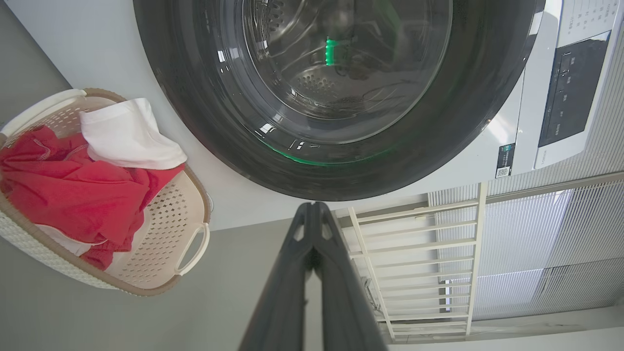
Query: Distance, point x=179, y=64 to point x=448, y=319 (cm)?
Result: 288.1 centimetres
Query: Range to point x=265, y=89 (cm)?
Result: 40.1 centimetres
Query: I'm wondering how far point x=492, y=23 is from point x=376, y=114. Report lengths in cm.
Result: 18.4 centimetres
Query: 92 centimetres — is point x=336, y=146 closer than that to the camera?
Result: yep
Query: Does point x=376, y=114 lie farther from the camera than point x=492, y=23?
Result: yep
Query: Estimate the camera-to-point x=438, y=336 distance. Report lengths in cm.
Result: 223.4 centimetres
